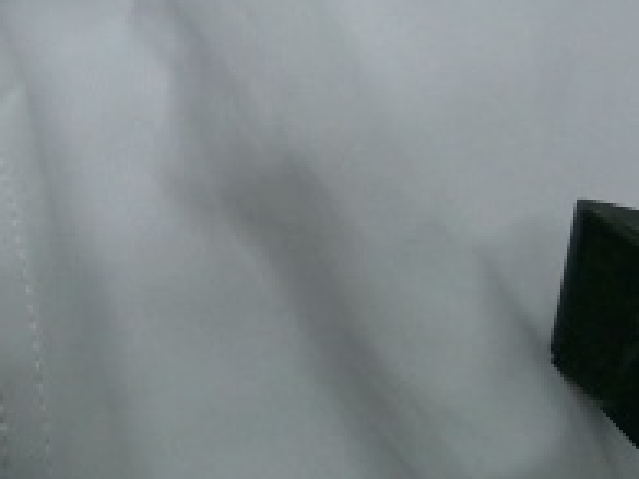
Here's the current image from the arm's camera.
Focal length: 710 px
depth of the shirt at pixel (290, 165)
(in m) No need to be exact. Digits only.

0.10

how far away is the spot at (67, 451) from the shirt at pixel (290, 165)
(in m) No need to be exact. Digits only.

0.05

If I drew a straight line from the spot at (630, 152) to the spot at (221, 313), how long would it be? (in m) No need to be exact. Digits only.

0.07

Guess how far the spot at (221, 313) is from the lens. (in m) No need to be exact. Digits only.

0.09

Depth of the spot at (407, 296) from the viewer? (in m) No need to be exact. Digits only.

0.10

